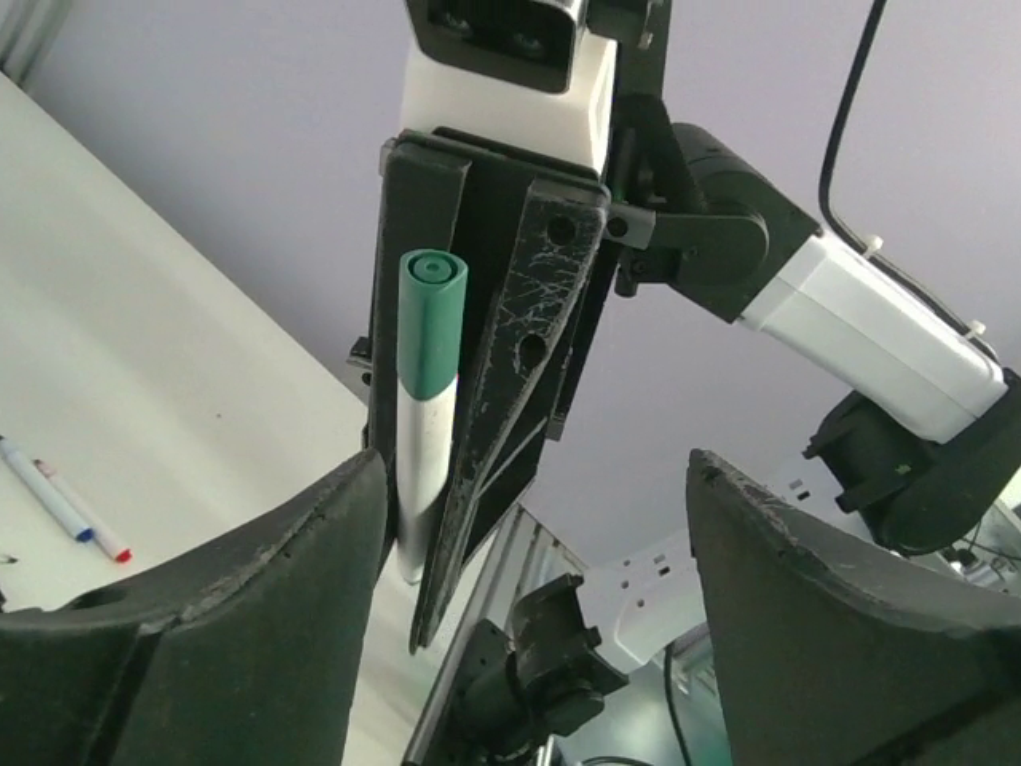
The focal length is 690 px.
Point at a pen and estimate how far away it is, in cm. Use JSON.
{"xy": [433, 272], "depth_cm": 12.9}
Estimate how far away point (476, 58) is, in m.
0.17
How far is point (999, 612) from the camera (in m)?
0.06
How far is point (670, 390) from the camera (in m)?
0.76
